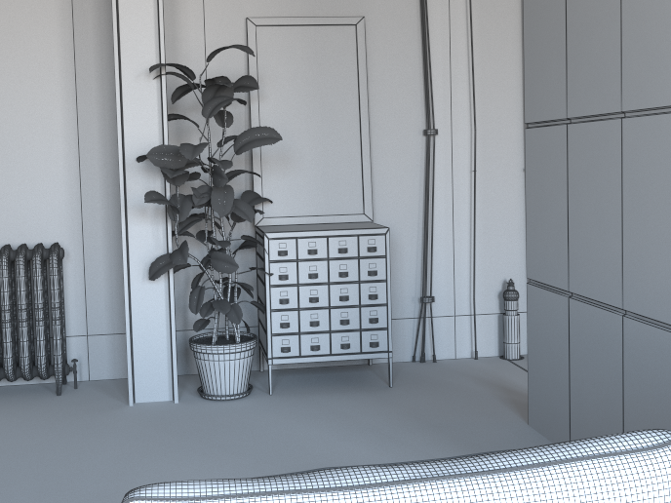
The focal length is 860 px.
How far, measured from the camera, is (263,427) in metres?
4.79

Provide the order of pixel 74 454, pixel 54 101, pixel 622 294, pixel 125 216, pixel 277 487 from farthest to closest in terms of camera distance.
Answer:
pixel 54 101 > pixel 125 216 > pixel 74 454 > pixel 622 294 > pixel 277 487

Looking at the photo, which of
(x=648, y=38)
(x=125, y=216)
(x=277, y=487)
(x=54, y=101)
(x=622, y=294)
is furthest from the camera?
(x=54, y=101)

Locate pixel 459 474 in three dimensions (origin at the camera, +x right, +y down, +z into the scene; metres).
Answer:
(0.21, 0.39, 1.53)

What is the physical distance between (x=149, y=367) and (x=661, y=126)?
3.32m

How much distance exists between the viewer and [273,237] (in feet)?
17.5

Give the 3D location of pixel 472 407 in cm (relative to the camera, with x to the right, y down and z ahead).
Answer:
(79, 90, 509)

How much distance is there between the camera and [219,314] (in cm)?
600

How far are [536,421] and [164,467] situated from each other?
194cm

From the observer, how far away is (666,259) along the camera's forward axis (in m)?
3.33

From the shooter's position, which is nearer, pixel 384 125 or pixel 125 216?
pixel 125 216

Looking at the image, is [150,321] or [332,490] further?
[150,321]

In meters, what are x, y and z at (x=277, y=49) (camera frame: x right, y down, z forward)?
(-0.40, -1.38, 5.85)

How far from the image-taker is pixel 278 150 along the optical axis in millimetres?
5857

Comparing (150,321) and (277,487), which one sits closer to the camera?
(277,487)

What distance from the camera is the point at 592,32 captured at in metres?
3.80

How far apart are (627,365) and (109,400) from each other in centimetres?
317

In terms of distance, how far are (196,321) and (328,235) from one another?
99 centimetres

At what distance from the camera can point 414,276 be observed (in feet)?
20.4

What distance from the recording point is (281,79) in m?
5.86

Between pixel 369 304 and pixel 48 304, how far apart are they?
6.98ft

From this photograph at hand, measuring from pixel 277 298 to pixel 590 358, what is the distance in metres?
2.06

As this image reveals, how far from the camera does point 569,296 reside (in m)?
4.19
